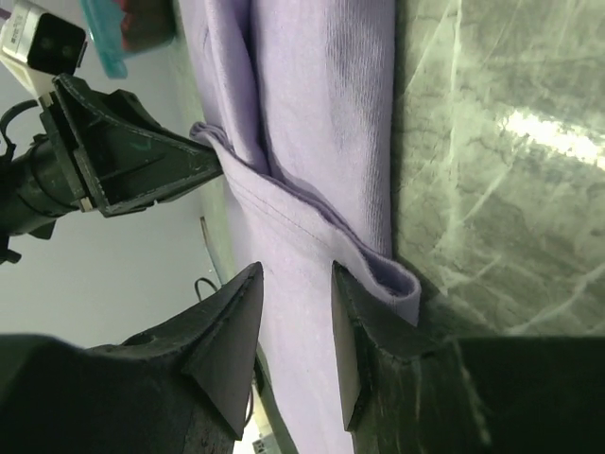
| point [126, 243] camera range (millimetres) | 761 |
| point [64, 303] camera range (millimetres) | 769 |
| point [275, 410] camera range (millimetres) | 500 |
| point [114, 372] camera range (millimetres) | 45 |
